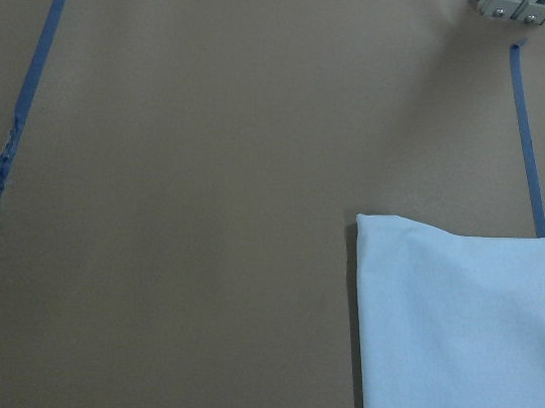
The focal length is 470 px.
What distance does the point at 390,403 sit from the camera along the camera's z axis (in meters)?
0.293

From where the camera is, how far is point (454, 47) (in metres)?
0.419

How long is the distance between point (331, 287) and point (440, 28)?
0.269m

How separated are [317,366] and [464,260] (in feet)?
0.441

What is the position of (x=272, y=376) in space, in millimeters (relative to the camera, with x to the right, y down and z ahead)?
(0, 108, 294)

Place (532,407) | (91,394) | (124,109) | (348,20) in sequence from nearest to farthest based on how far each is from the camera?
(91,394), (532,407), (124,109), (348,20)

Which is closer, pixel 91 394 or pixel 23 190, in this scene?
pixel 91 394

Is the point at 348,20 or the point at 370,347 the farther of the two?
the point at 348,20

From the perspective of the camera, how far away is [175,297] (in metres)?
0.305

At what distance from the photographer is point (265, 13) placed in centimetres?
40.5

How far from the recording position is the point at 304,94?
378mm

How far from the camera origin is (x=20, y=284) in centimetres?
29.7

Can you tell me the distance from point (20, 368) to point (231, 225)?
15.2cm

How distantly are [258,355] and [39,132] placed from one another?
0.218 meters

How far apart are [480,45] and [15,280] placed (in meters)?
0.422

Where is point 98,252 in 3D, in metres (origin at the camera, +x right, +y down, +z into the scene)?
(-0.113, 0.031, 0.310)

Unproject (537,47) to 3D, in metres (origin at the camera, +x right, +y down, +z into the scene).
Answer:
(0.252, -0.149, 0.433)

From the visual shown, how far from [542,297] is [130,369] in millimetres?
290

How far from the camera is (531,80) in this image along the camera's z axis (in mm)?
417

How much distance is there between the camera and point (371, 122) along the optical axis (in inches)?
14.82

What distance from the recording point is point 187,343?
295mm

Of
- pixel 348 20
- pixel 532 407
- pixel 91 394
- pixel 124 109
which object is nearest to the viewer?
pixel 91 394

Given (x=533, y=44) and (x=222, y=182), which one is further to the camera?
(x=533, y=44)
